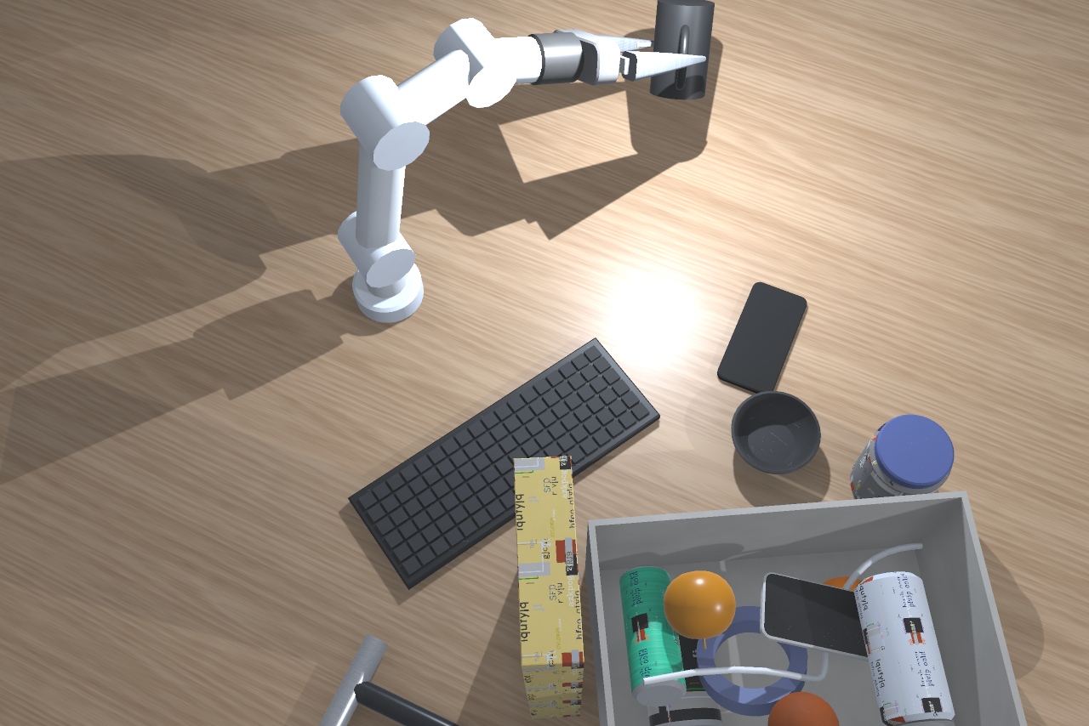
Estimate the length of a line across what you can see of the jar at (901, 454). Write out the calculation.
Actual span ≈ 10.0 cm
Edge pixels: (857, 458), (953, 451)
Apparent span = sqrt((953 - 857)^2 + (458 - 451)^2) = 96 px
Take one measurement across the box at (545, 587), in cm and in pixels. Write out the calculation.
Actual span ≈ 5.2 cm
Edge pixels: (518, 589), (579, 585)
Apparent span = sqrt((579 - 518)^2 + (589 - 585)^2) = 61 px
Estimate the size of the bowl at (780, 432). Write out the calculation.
Actual span ≈ 10.2 cm
Edge pixels: (732, 432), (820, 432)
Apparent span = 820 - 732 = 88 px
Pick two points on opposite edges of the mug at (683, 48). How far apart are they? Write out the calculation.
Actual span ≈ 6.8 cm
Edge pixels: (653, 46), (709, 51)
Apparent span = sqrt((709 - 653)^2 + (51 - 46)^2) = 56 px
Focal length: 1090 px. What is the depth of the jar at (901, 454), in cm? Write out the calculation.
Distance from the camera = focal length * actual span / apparent span = 1090 * 10.0 / 96 = 113.5 cm
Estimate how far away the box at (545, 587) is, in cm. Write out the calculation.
Distance from the camera = focal length * actual span / apparent span = 1090 * 5.2 / 61 = 92.9 cm
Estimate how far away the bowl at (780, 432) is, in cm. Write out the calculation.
Distance from the camera = focal length * actual span / apparent span = 1090 * 10.2 / 88 = 126.3 cm
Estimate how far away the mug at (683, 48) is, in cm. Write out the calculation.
Distance from the camera = focal length * actual span / apparent span = 1090 * 6.8 / 56 = 132.4 cm
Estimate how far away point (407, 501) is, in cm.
126.3
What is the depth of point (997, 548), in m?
1.241
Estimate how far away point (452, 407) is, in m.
1.330
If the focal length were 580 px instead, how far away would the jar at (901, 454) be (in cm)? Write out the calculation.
Distance from the camera = focal length * actual span / apparent span = 580 * 10.0 / 96 = 60.4 cm
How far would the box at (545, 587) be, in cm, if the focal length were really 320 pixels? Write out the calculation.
Distance from the camera = focal length * actual span / apparent span = 320 * 5.2 / 61 = 27.3 cm
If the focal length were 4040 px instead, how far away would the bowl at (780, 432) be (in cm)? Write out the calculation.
Distance from the camera = focal length * actual span / apparent span = 4040 * 10.2 / 88 = 468.3 cm
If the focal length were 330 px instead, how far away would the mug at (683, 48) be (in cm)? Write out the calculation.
Distance from the camera = focal length * actual span / apparent span = 330 * 6.8 / 56 = 40.1 cm
